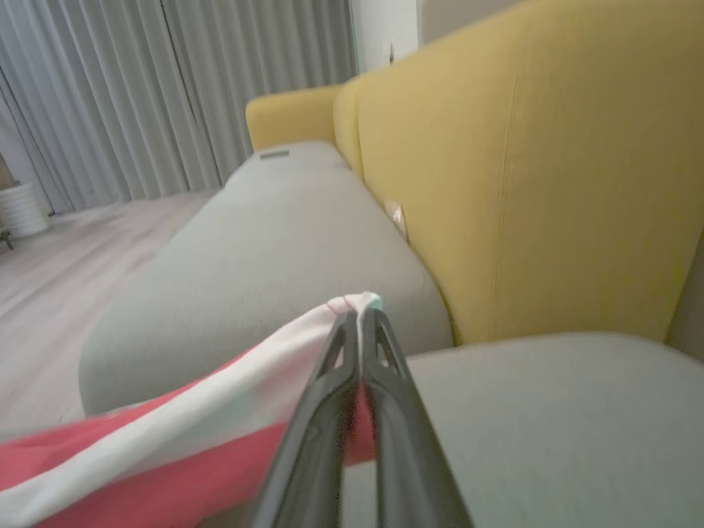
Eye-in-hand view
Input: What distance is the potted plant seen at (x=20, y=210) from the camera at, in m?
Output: Approx. 2.67 m
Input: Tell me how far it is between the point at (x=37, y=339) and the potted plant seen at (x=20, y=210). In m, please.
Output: Approx. 2.04 m
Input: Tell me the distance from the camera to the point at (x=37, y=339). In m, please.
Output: Approx. 1.26 m
